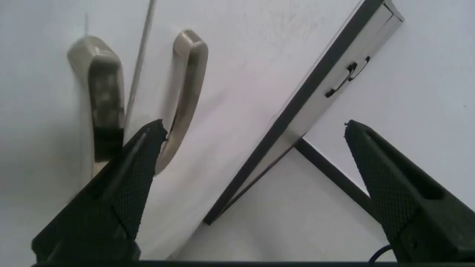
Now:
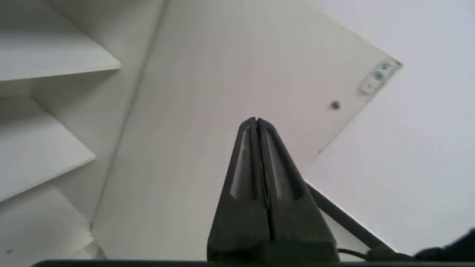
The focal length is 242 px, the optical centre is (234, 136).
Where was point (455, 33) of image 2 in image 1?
out of view
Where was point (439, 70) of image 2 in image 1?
out of view
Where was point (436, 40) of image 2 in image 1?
out of view
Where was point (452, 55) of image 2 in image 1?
out of view
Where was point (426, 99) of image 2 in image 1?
out of view
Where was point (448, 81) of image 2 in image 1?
out of view
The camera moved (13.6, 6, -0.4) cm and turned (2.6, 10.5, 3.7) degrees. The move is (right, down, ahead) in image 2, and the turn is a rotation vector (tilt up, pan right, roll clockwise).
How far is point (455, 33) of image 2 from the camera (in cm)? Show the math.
Match in image 1: out of view, so can't triangulate
Depth by eye ≈ 40.0 cm
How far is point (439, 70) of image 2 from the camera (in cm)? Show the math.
Match in image 1: out of view, so can't triangulate
Depth by eye ≈ 41.5 cm
